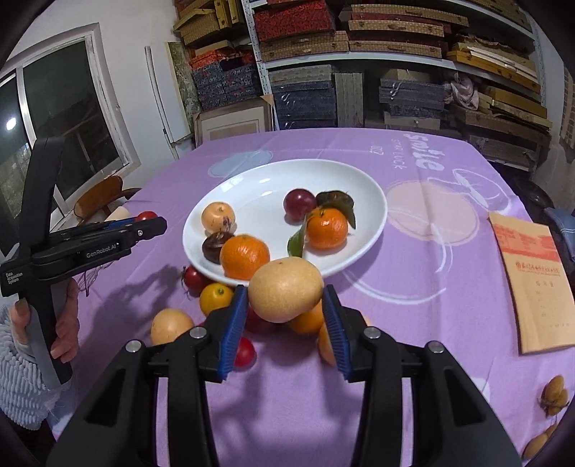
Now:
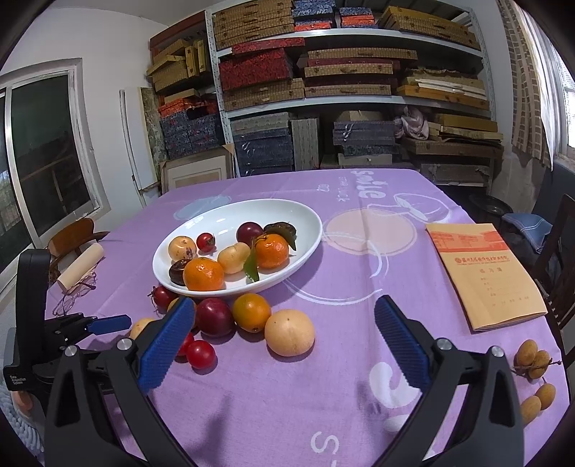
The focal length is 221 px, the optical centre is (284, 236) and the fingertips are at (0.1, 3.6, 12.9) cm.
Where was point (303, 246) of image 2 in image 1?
[364, 225]
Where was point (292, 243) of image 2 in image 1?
[352, 219]
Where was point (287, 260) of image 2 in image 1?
[345, 241]
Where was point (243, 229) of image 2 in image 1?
[292, 196]
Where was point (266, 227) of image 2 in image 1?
[320, 196]
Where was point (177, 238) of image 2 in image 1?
[213, 205]
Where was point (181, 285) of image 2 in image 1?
[217, 267]
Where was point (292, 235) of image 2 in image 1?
[350, 209]
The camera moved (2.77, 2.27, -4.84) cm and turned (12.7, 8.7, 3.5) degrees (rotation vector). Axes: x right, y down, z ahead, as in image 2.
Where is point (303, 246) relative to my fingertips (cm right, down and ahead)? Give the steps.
In image 1: (364, 225)
Lens distortion: too large to triangulate
Depth by eye ≈ 30.5 cm
Right of the camera = (x - centre x) · depth / focal length = (303 - 284) · 30.5 / 221 = 2.6 cm
Down from the camera = (y - centre y) · depth / focal length = (246 - 236) · 30.5 / 221 = 1.4 cm
From the fingertips = (right, down, depth) - fingertips = (2.6, 1.4, 30.5) - (0.1, 3.6, 12.9) = (2.5, -2.2, 17.6) cm
If I closed now, would that point be between the fingertips? no
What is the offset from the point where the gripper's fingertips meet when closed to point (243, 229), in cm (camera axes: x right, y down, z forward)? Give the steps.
In image 1: (292, 196)
Lens distortion: small
Corrected for the turn = (292, 196) rotated by (-12.7, -8.7, -3.5) degrees = (257, 246)
Disparity in y = 246 - 229 = 17 px
Pixels from centre = 246 - 236 = 10 px
Depth = (focal length · move down - pixels from centre · move ahead) / disparity = (221 · 2.27 - 10 · (-4.84)) / 17 = (501.67 - (-48.4)) / 17 = 550.07 / 17 = 32.4 cm
Right of the camera = (x - centre x) · depth / focal length = (243 - 284) · 32.4 / 221 = -6.0 cm
Down from the camera = (y - centre y) · depth / focal length = (229 - 236) · 32.4 / 221 = -1.0 cm
From the fingertips = (right, down, depth) - fingertips = (-6.0, -1.0, 32.4) - (0.1, 3.6, 12.9) = (-6.1, -4.6, 19.5) cm
If I closed now, would that point be between the fingertips? no
